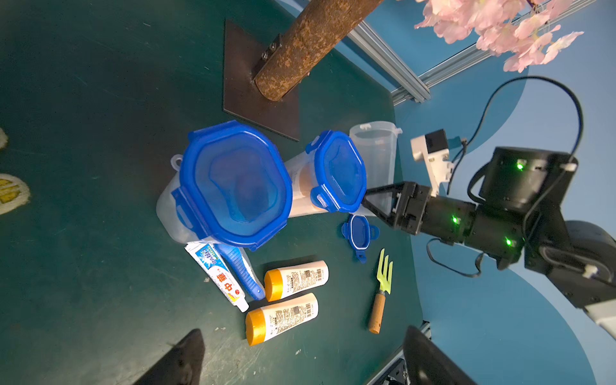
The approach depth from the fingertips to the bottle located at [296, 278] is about 189 millimetres.
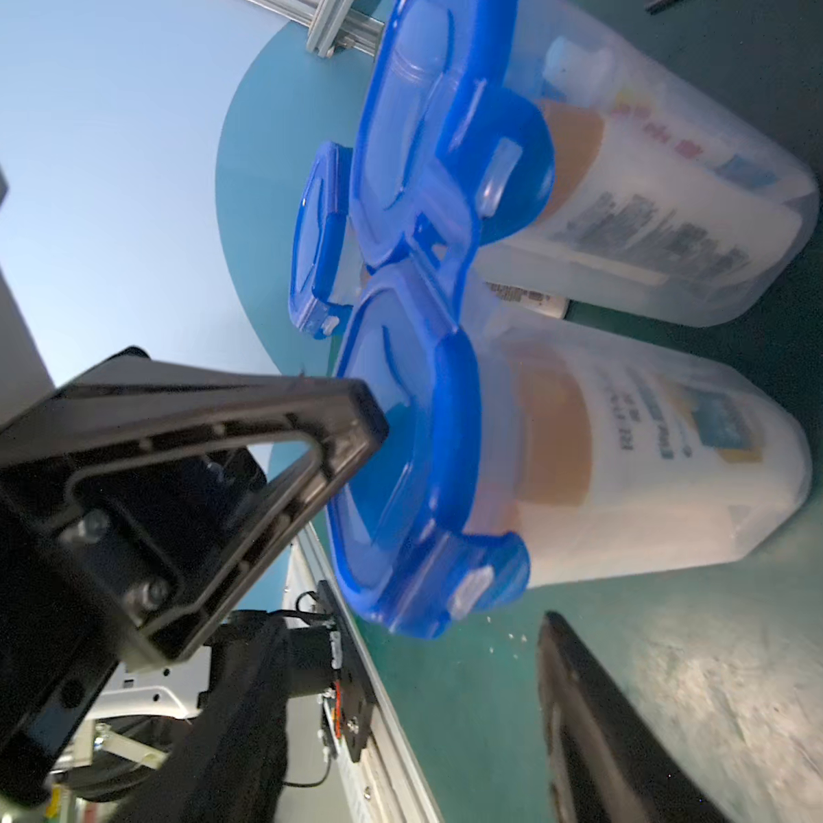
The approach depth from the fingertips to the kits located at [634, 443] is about 38 millimetres.
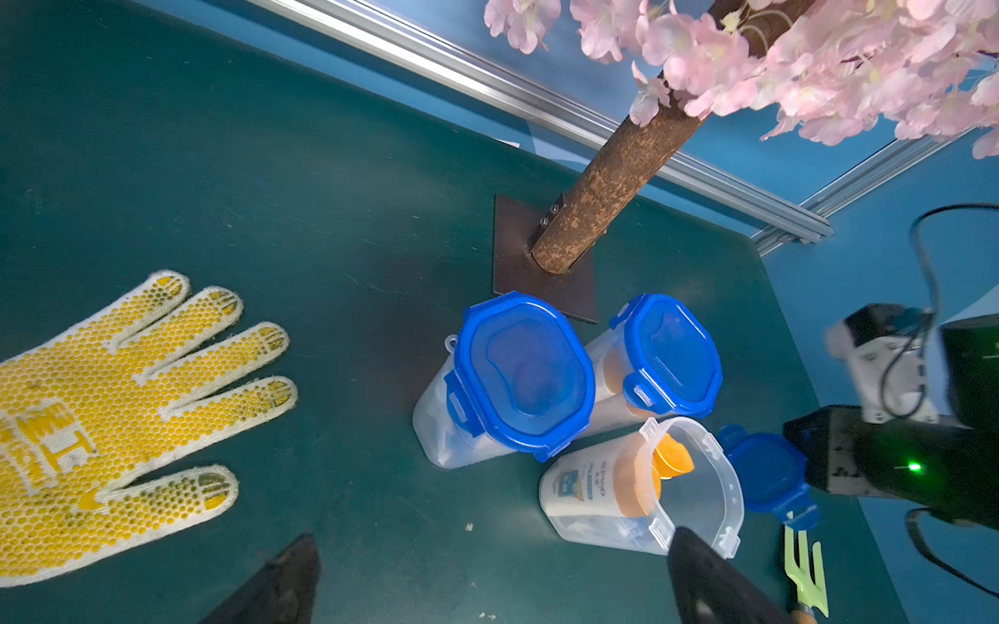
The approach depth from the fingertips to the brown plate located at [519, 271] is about 328 millimetres.
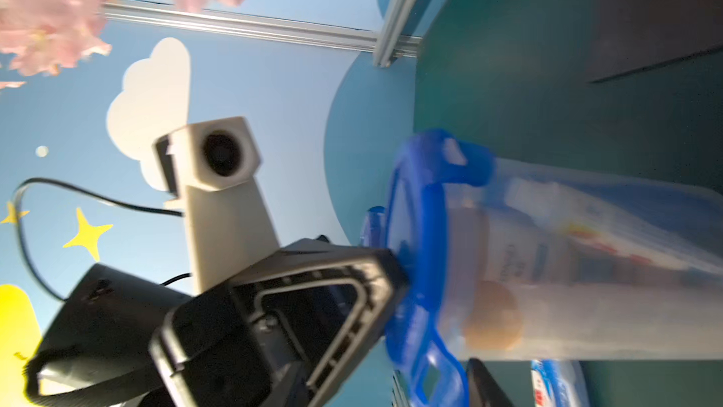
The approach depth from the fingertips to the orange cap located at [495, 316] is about 20 millimetres.
